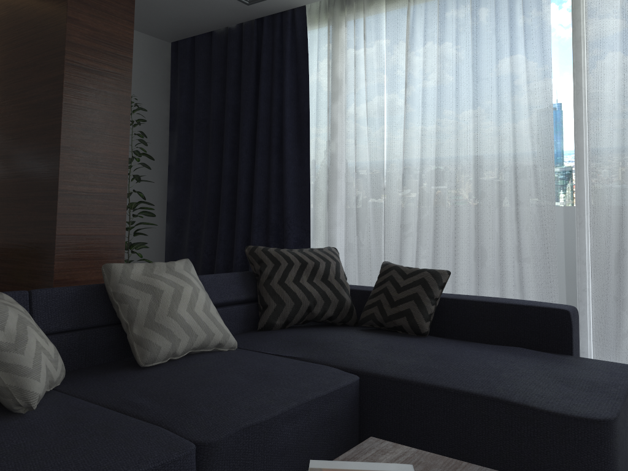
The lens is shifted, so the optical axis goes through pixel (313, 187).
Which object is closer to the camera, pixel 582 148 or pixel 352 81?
pixel 582 148

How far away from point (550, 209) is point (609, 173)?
36 cm

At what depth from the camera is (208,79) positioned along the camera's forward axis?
15.7 ft

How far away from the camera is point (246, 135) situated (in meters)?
4.42

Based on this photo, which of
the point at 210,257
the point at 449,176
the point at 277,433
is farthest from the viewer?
the point at 210,257

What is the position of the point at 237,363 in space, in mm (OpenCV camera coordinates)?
(-297, 681, 2093)

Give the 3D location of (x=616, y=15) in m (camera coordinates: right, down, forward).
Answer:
(1.68, -0.95, 3.00)

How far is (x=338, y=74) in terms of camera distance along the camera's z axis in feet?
13.4

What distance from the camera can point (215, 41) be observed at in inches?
186

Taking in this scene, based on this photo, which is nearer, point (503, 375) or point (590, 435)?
point (590, 435)

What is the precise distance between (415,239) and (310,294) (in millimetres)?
1054

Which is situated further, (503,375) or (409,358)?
(409,358)

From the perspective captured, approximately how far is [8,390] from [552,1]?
339cm

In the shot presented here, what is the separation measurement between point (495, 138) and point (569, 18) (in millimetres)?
826

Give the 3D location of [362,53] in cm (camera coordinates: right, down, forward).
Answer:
(35, -98, 396)

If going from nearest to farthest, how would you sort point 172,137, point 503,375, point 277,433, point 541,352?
point 277,433 < point 503,375 < point 541,352 < point 172,137

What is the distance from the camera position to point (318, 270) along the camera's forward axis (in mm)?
2989

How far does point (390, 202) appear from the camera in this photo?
374cm

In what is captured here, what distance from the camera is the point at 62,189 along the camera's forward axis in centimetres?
308

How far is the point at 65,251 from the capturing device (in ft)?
10.1

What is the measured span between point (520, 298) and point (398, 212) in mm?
967

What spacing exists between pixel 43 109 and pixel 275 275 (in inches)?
66.9

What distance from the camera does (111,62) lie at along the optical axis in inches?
132
